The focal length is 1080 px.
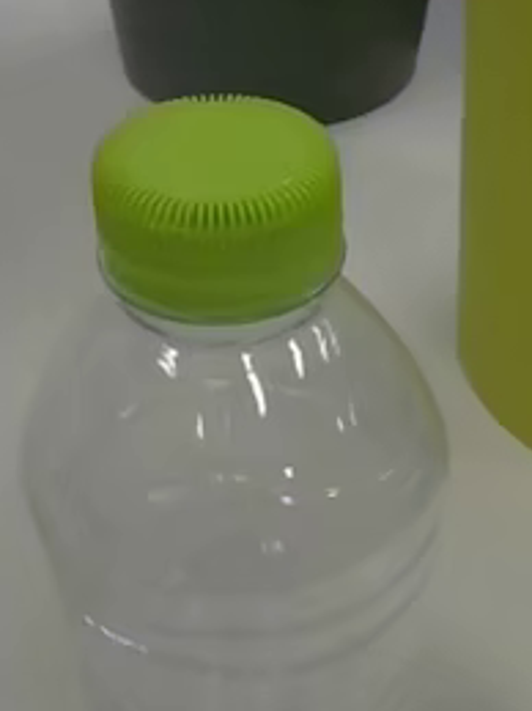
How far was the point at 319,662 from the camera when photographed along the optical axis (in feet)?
0.532

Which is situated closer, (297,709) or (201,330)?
(201,330)

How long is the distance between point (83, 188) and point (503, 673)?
0.304m

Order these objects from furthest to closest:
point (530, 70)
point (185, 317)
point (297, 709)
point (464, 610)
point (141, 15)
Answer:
point (141, 15) → point (464, 610) → point (530, 70) → point (297, 709) → point (185, 317)

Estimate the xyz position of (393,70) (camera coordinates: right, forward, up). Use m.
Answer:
(0.064, 0.553, 0.141)

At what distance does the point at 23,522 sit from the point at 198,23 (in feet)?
0.862

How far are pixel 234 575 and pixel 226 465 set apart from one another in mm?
16

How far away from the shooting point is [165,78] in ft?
1.805

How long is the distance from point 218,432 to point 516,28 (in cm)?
19.5

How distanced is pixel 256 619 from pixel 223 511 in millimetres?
19

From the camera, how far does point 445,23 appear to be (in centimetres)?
64.5

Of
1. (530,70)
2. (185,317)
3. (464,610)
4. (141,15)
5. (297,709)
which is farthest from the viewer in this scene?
(141,15)

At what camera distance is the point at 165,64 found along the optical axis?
1.786ft

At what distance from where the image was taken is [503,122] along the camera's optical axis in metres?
0.320

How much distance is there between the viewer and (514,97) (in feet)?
1.011

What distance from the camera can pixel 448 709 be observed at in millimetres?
305

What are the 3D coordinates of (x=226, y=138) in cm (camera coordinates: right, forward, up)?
(-0.5, 13.9, 2.7)

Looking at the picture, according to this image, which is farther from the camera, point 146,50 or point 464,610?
point 146,50

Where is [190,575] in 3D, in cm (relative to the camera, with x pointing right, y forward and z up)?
(-1.0, 14.8, -3.0)

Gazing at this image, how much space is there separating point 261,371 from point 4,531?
0.787 feet

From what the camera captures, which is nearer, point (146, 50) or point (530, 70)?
point (530, 70)

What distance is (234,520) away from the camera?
145 millimetres

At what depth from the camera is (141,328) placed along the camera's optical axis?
0.469 ft
